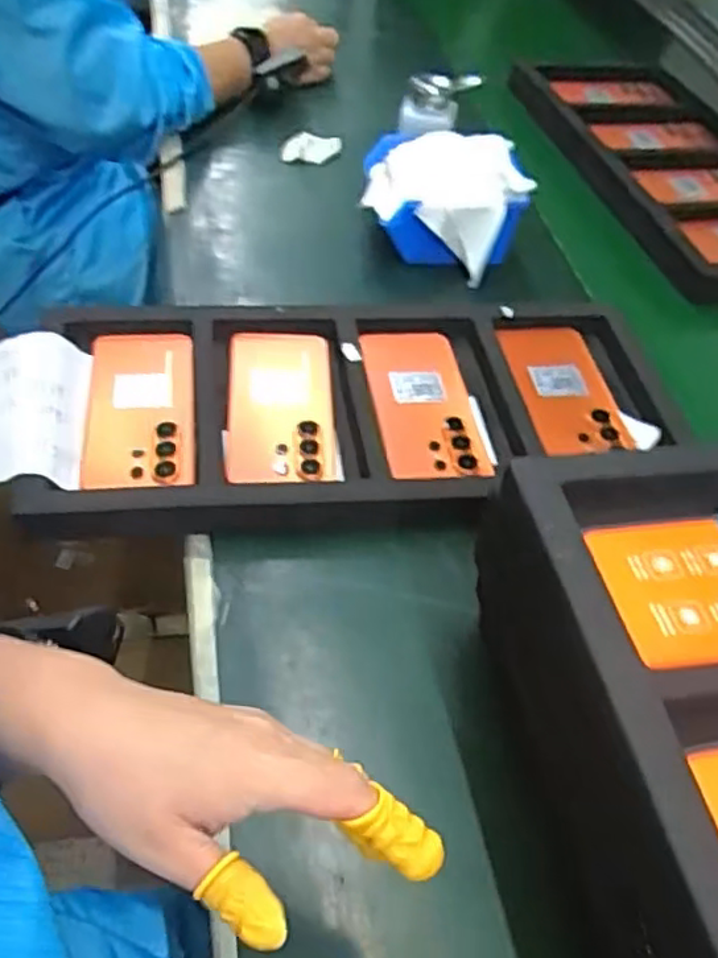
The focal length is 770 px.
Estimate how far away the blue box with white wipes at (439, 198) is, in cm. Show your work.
Edge pixels: (361, 201), (529, 201)
True size ≈ 16.4 cm
Size in the image = 529 - 361 = 168 px
Depth = focal length × true size / size in the image = 770 × 16.4 / 168 = 75.2 cm
